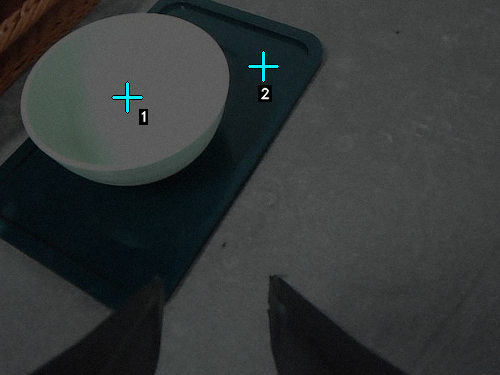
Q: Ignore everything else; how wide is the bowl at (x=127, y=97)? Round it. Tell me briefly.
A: Something like 13 cm.
